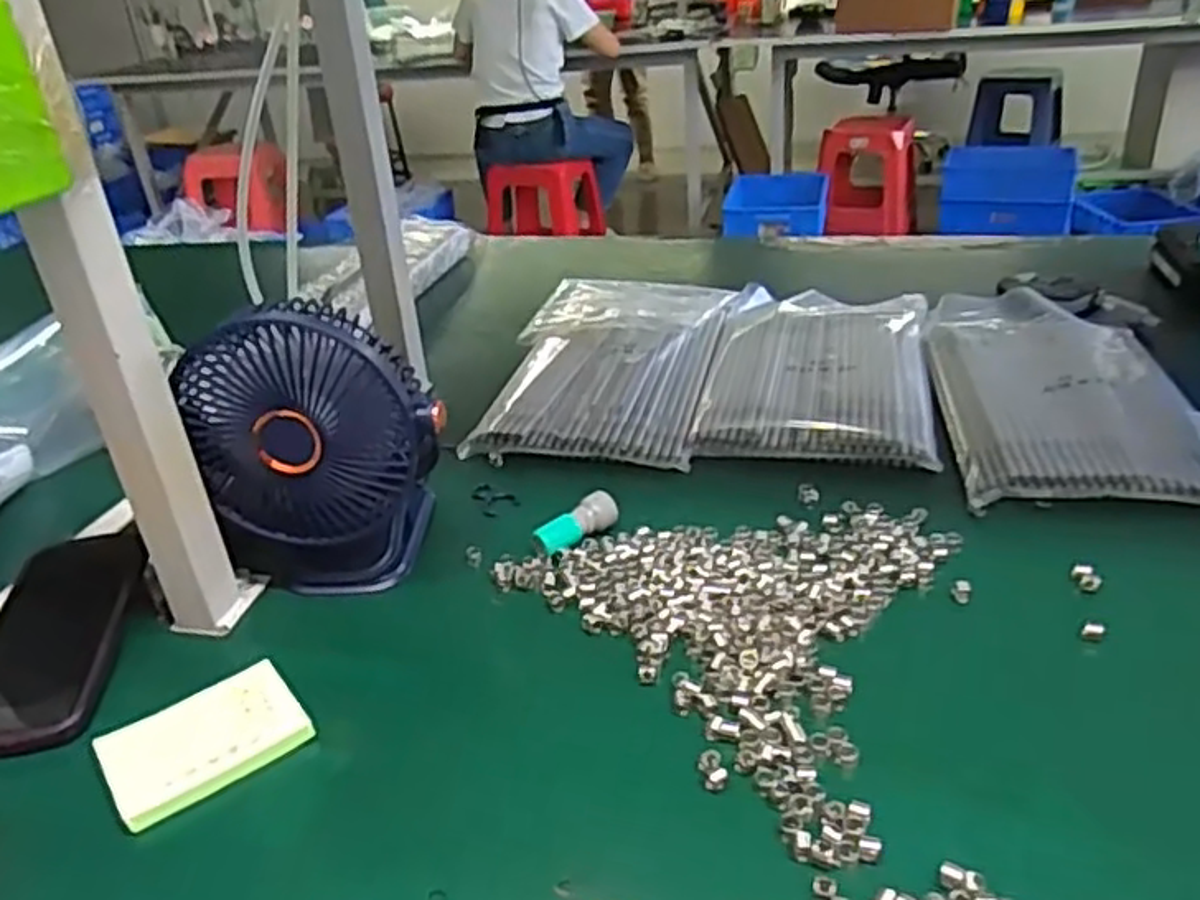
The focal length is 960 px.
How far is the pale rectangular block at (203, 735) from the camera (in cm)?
50.3
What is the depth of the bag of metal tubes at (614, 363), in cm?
86.9
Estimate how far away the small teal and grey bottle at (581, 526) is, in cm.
64.3
